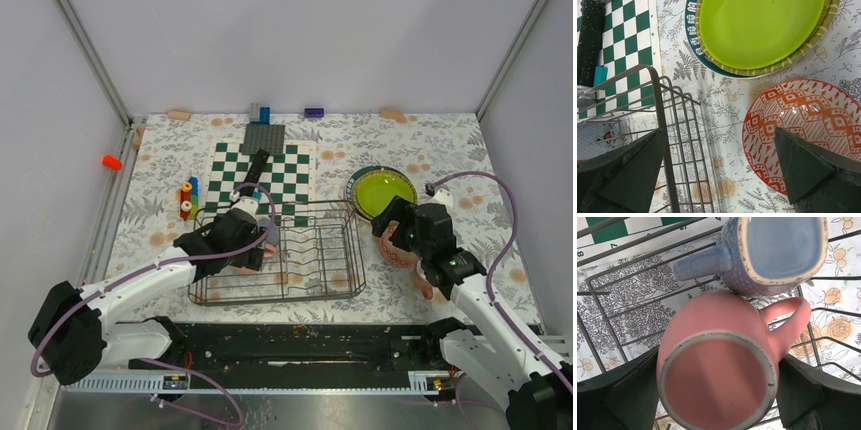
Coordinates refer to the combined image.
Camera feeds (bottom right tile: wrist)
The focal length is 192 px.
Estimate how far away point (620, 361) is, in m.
0.222
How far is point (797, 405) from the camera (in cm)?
9.6
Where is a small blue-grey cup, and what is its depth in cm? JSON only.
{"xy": [772, 257], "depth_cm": 9.2}
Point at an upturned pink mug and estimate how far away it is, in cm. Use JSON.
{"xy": [718, 363], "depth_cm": 9.3}
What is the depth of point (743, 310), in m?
0.109
